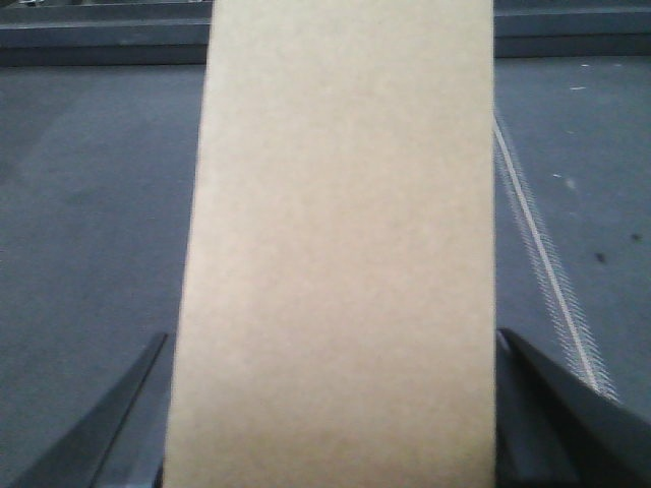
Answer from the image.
nearest pick (the tan cardboard box @ (341, 245), the dark grey conveyor @ (93, 203)): tan cardboard box
the surface at (643, 198)-the surface at (274, 49) closer to camera: surface at (274, 49)
depth separation the surface at (605, 431) to the surface at (111, 376) (inches): 14.3
measured depth of the surface at (177, 247) (inches): 21.6
which farther the surface at (413, 246) vs the surface at (634, 198): surface at (634, 198)
